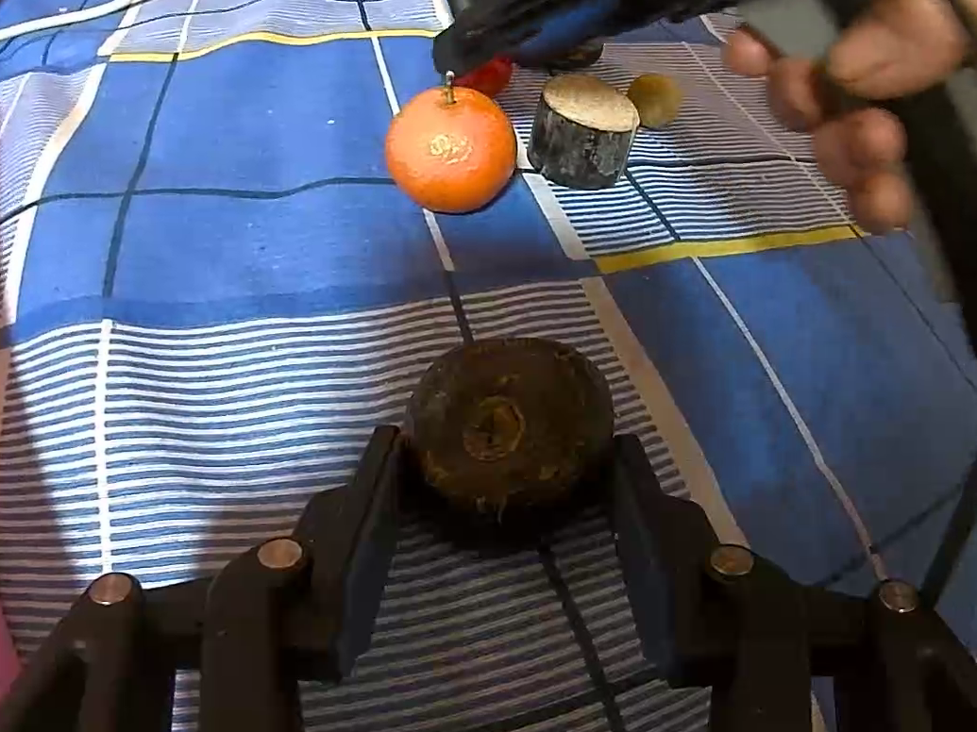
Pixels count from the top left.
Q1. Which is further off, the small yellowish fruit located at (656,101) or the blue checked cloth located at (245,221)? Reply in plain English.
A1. My answer is the small yellowish fruit.

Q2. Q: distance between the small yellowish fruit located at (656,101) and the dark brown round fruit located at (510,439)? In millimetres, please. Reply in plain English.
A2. I get 167 mm.

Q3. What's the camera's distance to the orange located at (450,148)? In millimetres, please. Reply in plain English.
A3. That's 156 mm.

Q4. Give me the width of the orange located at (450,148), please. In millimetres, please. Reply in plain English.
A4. 38 mm, roughly.

